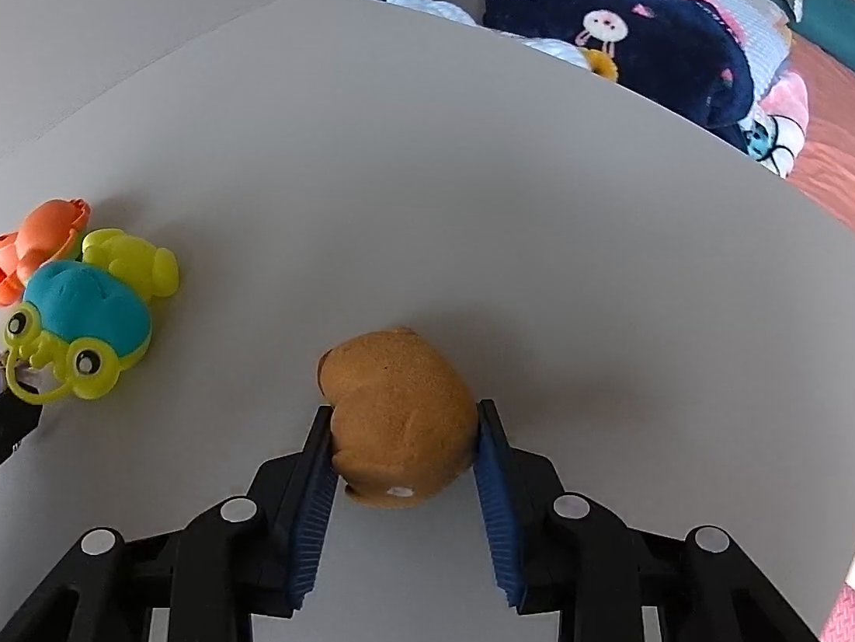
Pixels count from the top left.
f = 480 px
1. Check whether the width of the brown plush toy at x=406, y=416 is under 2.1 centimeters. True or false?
False.
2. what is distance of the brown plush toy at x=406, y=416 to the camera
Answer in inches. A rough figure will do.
4
